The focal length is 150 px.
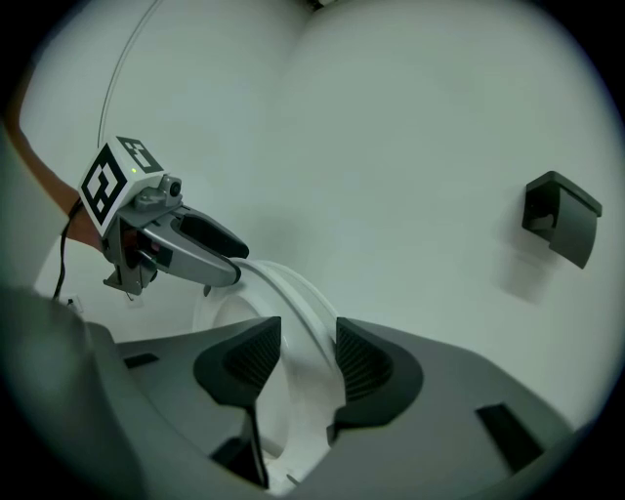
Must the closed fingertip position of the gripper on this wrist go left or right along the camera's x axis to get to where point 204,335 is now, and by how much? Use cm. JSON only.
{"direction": "left", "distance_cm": 4.3}

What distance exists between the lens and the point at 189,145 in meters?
0.440

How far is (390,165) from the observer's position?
1.040 feet

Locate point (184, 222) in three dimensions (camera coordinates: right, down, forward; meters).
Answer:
(-0.150, -0.030, 0.141)

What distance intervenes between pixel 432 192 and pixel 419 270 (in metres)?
0.180

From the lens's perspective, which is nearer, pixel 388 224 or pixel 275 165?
pixel 388 224

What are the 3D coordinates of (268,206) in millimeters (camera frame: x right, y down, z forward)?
(-168, -159, 545)

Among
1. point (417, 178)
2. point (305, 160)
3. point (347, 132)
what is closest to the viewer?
point (417, 178)

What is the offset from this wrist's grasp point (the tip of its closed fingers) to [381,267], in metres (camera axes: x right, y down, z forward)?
(0.184, -0.004, 0.246)

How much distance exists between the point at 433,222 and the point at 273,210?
1.633 ft

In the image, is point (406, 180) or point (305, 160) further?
point (305, 160)

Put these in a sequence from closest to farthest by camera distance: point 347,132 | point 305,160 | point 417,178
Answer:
1. point 417,178
2. point 347,132
3. point 305,160

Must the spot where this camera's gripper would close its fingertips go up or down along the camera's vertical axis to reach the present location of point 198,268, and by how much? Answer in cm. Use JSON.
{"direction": "up", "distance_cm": 3.5}

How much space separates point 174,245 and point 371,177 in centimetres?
41.4

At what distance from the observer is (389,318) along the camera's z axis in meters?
0.340

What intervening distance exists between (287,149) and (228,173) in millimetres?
300

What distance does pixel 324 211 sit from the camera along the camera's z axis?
0.447 meters

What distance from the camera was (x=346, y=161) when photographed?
1.279 feet

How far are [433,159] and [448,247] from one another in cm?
20.3

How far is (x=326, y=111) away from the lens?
41.1 centimetres

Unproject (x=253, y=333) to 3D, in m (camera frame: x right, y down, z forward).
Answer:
(-0.030, 0.044, 0.067)

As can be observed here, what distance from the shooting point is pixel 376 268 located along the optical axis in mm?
360

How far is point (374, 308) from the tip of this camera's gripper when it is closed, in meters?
0.331

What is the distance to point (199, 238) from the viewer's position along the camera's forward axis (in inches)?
6.49

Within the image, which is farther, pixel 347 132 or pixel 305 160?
pixel 305 160

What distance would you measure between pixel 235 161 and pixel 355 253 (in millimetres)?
645

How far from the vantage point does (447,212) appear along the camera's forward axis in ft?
0.812
